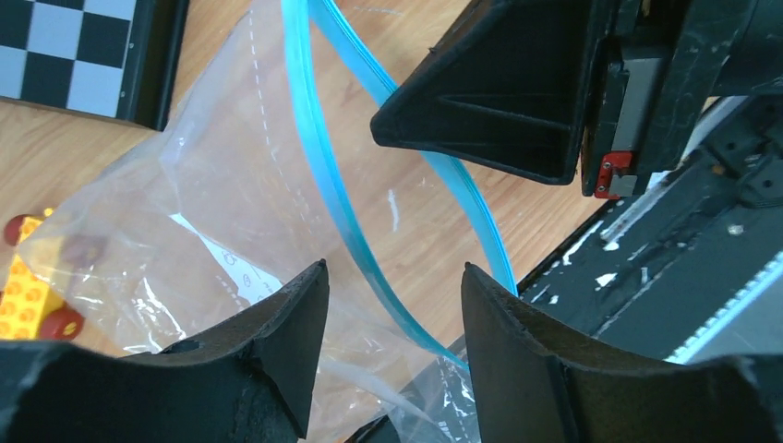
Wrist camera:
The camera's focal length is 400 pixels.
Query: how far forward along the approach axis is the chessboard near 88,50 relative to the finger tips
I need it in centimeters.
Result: 19.6 centimeters.
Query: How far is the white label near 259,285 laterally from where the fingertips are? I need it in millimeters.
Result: 110 millimeters to the left.
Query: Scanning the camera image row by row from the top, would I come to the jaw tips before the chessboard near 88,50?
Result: Nope.
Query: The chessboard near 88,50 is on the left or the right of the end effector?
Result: Left.
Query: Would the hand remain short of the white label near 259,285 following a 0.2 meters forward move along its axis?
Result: Nope.
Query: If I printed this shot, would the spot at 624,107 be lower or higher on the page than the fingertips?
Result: Higher.
